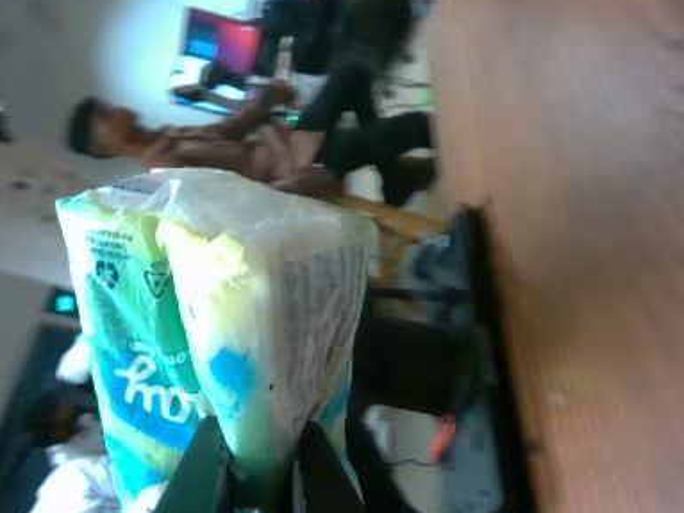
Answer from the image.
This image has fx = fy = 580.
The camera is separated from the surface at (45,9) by 303.6 centimeters.
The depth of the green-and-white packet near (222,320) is 7.8 centimeters.
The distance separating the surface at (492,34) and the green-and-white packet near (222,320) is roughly 57.5 centimeters.
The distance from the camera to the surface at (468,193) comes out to 54.3 centimeters.
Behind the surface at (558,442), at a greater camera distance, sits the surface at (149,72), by 283.2 centimeters.
